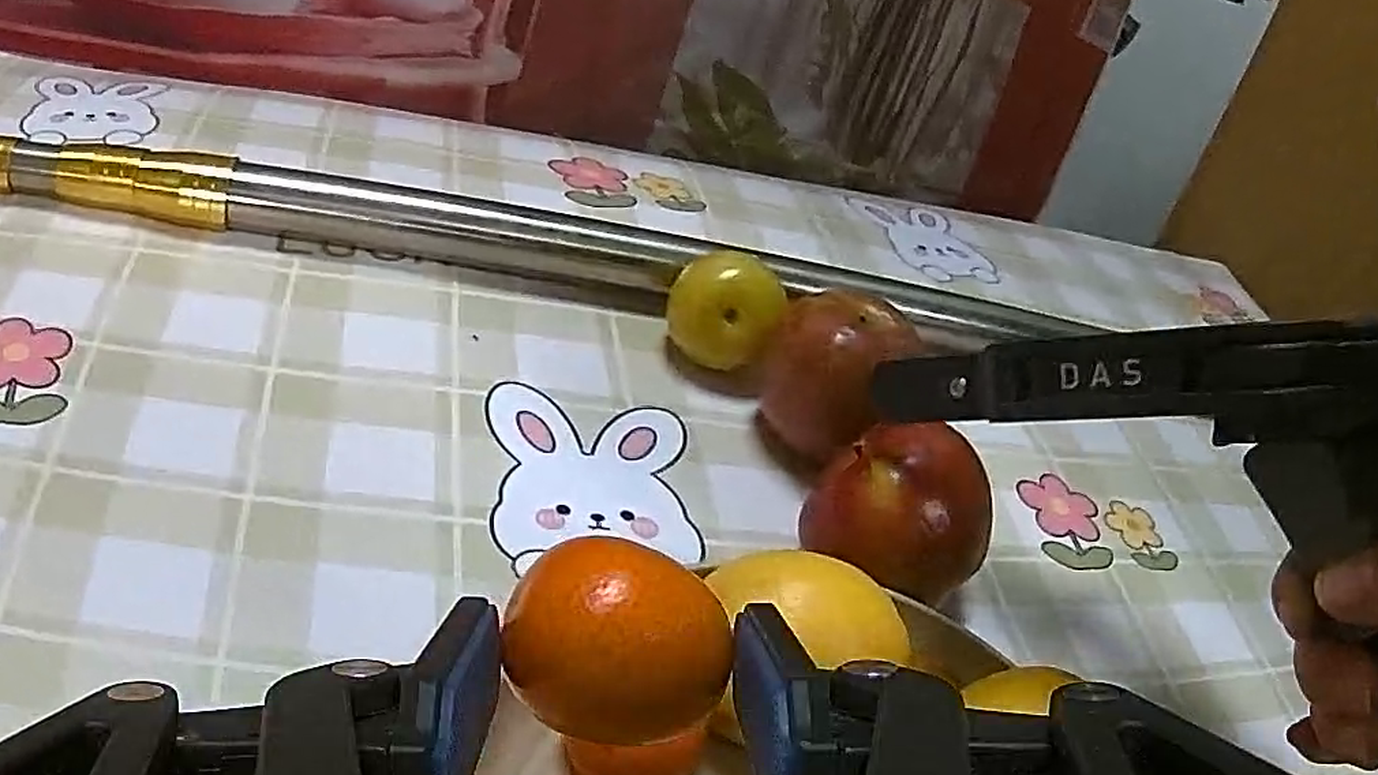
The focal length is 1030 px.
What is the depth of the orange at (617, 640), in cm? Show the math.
Real span ≈ 3.2 cm
Edge pixels: (617, 538), (617, 744)
Apparent span = 744 - 538 = 206 px
Depth = focal length × real span / apparent span = 1030 × 3.2 / 206 = 16.0 cm
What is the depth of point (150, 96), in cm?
48.6
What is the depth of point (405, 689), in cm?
11.1
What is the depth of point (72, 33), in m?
0.615
